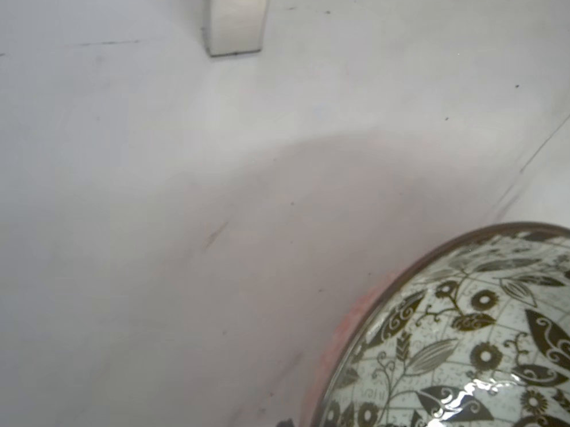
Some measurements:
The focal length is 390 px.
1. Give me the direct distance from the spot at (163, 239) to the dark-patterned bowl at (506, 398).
Roughly 13.6 cm in a straight line.
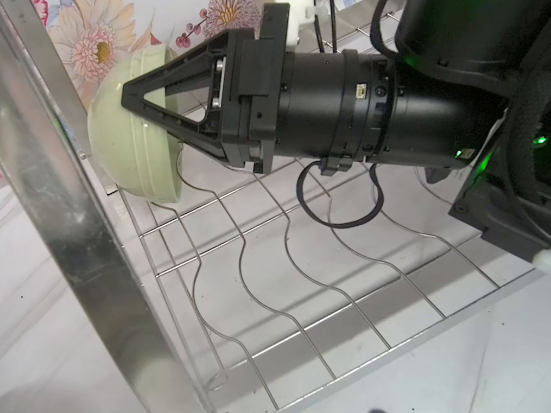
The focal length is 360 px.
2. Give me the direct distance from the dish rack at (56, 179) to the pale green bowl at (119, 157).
Roughly 16.6 cm in a straight line.
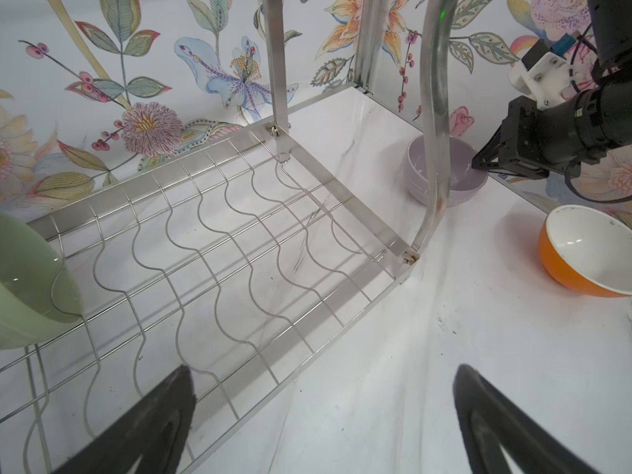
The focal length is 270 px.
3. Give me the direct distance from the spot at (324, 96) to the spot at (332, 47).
Roughly 9.4 cm in a straight line.
